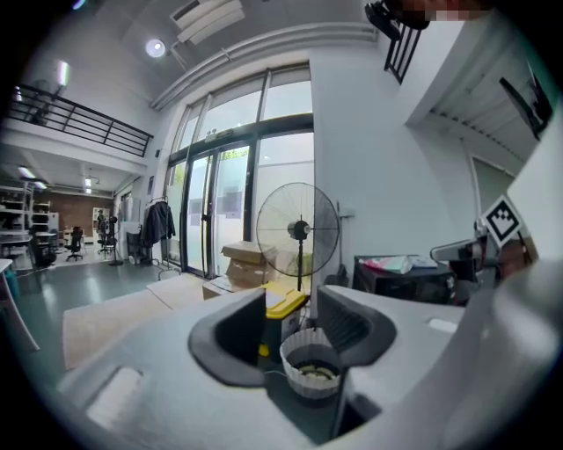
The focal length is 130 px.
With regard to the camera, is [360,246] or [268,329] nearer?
[268,329]

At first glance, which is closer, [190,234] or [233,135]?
[233,135]

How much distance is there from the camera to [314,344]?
28.82 inches

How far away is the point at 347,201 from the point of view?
1303 mm

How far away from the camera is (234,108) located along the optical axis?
2.10m

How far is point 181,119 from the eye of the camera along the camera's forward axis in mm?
2520

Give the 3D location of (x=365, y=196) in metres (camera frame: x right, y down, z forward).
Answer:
(0.790, -0.270, 1.254)

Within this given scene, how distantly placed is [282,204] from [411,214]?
1348 mm

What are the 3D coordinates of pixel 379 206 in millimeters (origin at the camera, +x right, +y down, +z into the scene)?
(933, -169, 1215)

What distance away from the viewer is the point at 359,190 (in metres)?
1.27

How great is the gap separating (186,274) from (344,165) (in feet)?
10.53

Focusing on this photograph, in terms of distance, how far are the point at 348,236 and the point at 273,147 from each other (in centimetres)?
166.9

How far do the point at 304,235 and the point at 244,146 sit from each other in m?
1.84

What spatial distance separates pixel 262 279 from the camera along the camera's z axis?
1.29 metres

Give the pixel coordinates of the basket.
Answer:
[310,364]

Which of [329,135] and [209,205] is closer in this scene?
[329,135]

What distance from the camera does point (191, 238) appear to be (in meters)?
2.27

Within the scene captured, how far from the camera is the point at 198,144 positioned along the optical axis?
2191 millimetres
